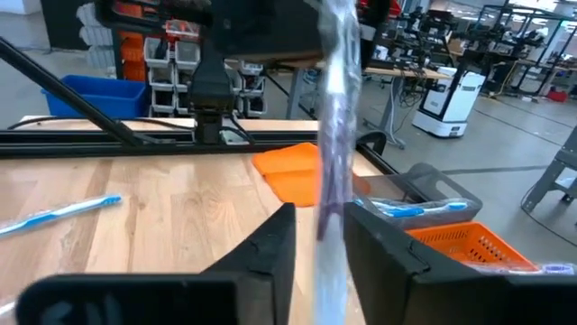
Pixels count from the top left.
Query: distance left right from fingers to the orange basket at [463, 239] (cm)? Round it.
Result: 26 cm to the right or so.
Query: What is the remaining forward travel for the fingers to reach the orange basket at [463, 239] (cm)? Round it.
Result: It's 28 cm.
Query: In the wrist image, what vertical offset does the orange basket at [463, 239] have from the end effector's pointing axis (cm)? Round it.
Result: Shift 21 cm down to line up.
